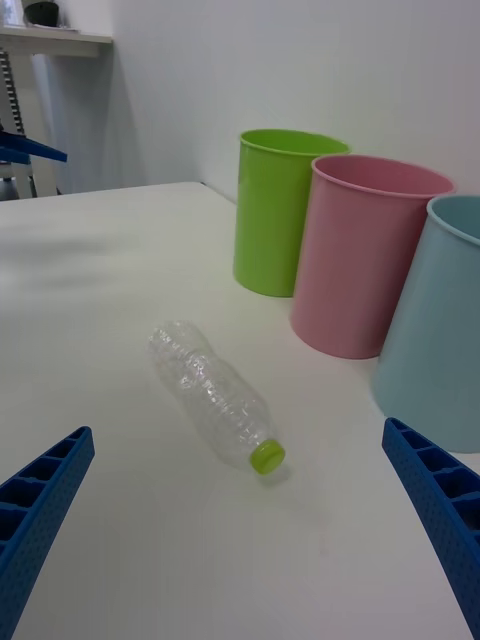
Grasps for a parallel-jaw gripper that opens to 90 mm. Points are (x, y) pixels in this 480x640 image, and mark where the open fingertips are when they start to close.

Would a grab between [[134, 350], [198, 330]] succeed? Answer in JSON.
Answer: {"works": false, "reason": "off_balance"}

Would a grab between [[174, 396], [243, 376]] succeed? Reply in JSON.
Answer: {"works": true}

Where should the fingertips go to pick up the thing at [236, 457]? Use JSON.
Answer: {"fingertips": [[179, 409], [253, 385]]}

